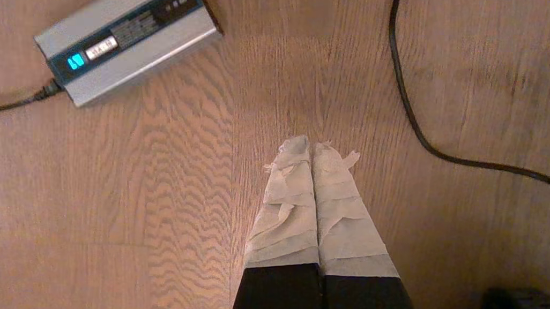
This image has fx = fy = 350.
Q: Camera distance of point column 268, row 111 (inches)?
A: It's about 20.1 inches away.
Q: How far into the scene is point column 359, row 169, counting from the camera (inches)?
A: 20.7 inches from the camera.
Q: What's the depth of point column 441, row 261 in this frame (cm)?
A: About 55.4 centimeters.
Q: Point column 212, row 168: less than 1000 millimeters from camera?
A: yes
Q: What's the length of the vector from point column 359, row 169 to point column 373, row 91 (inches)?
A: approx 4.6 inches
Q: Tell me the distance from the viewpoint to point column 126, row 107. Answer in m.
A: Roughly 0.510 meters from the viewpoint.
